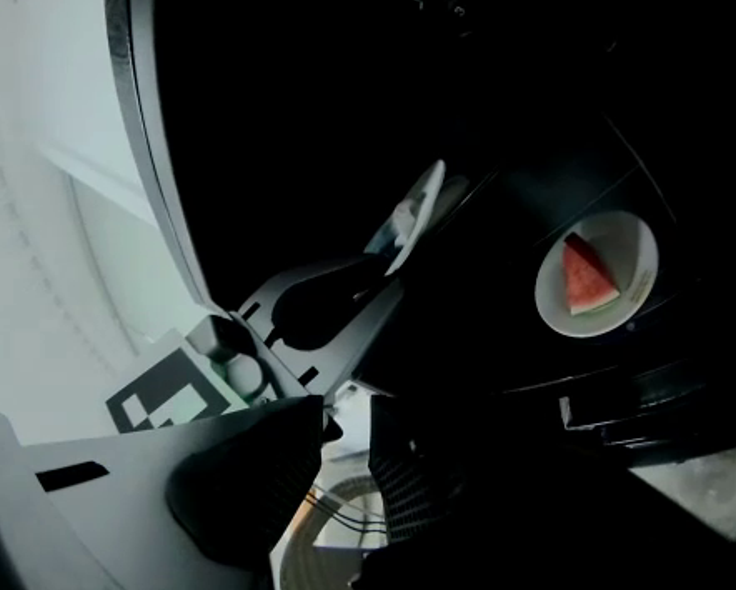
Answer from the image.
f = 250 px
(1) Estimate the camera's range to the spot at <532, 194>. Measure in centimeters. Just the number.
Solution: 27.9
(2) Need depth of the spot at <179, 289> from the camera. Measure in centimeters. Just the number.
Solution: 109.9
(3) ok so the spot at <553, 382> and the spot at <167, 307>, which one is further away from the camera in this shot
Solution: spot at <167, 307>
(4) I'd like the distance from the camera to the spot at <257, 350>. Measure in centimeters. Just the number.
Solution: 14.5
